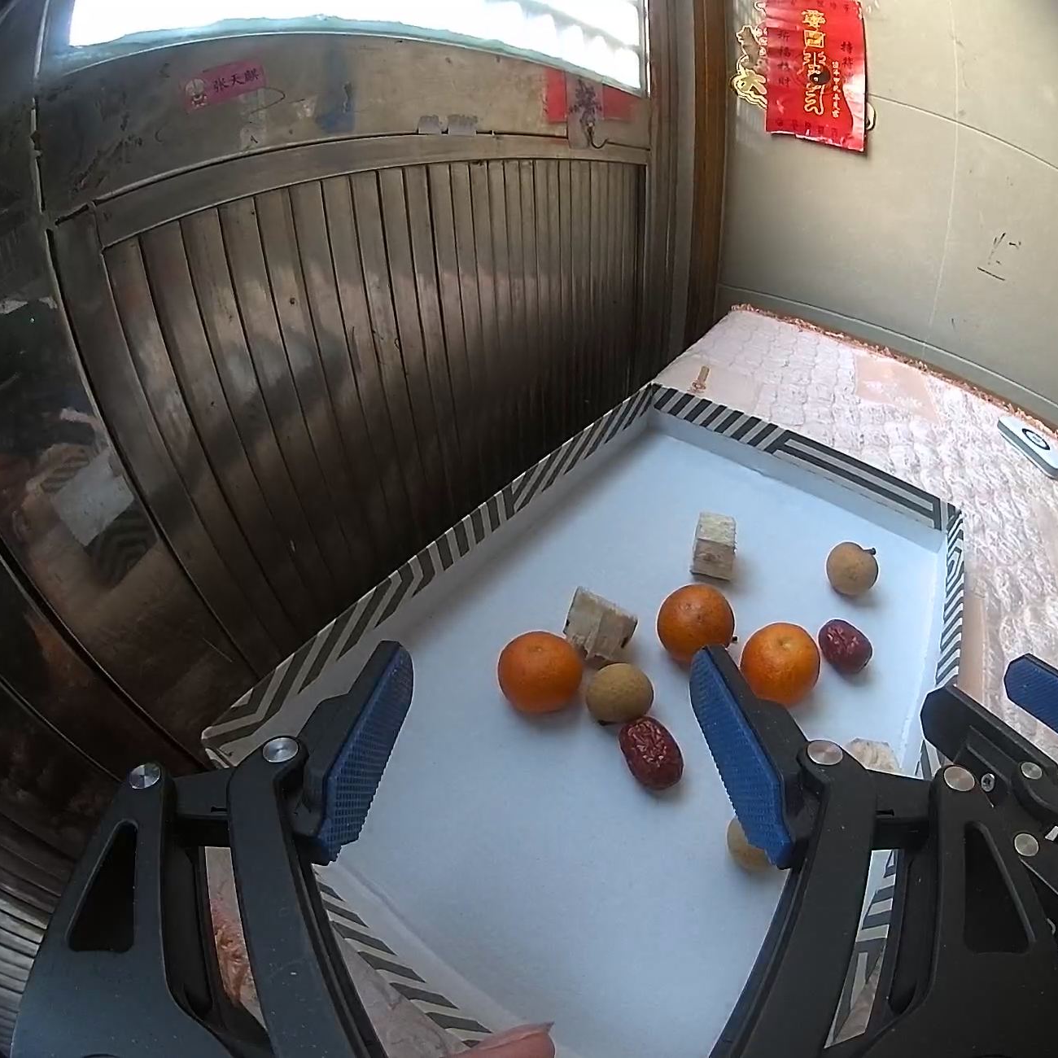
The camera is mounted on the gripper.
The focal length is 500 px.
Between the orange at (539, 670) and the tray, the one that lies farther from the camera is the orange.
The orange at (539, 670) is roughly 0.031 m across.
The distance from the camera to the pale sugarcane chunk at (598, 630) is 0.191 m.
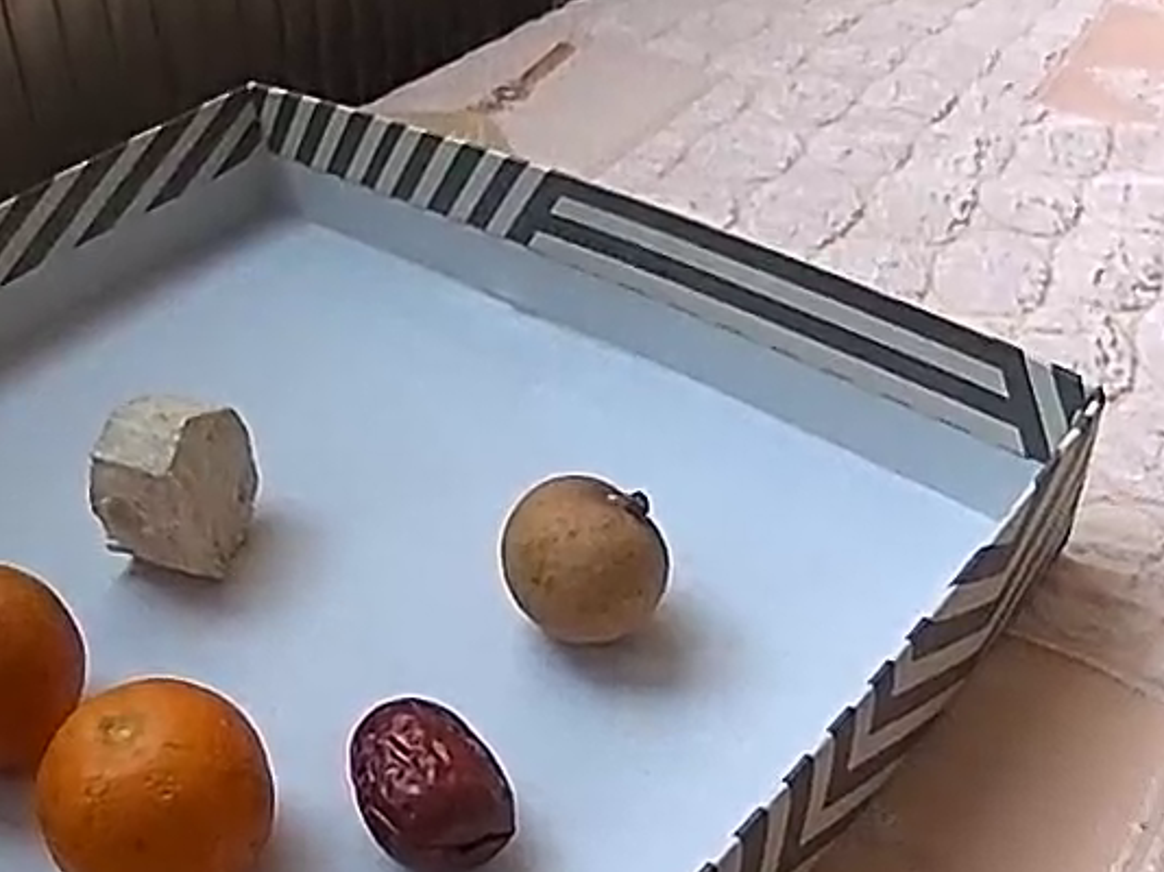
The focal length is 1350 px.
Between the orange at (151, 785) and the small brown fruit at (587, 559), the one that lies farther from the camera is the small brown fruit.
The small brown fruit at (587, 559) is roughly 0.026 m across.
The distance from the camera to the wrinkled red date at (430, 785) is 0.184 m.
